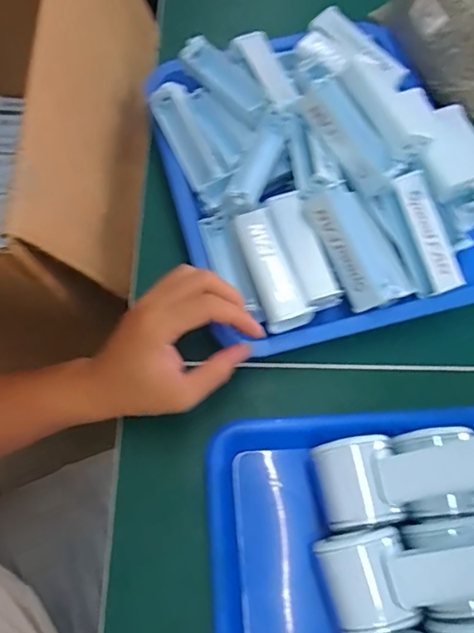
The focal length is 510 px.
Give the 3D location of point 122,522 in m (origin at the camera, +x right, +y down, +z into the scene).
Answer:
(-0.103, 0.186, 0.448)

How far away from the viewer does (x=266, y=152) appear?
458 millimetres

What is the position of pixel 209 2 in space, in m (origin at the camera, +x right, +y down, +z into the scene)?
(-0.039, -0.427, 0.718)

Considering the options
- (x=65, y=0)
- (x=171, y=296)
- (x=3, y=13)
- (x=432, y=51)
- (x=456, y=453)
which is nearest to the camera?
(x=456, y=453)

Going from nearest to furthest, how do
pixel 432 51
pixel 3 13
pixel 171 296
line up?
pixel 171 296, pixel 432 51, pixel 3 13

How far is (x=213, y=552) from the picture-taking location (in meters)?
0.386

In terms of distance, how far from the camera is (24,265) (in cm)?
37.9

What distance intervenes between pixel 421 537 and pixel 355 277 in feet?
0.649

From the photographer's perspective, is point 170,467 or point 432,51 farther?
point 432,51

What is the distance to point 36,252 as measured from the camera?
0.376 meters

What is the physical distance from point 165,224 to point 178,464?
26.1cm

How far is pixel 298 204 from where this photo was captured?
0.432 meters

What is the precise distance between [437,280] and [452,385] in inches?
3.88

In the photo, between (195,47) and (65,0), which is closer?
(65,0)

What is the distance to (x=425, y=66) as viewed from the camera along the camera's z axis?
51.4 cm

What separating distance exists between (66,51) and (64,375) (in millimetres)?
254

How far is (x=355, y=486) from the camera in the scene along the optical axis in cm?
34.7

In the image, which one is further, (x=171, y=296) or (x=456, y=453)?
(x=171, y=296)

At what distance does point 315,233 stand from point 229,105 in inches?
6.71

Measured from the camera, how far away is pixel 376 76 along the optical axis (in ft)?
1.529

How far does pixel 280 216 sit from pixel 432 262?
0.130 meters

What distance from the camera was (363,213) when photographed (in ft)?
1.518

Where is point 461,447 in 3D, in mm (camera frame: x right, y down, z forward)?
(138, 81, 321)
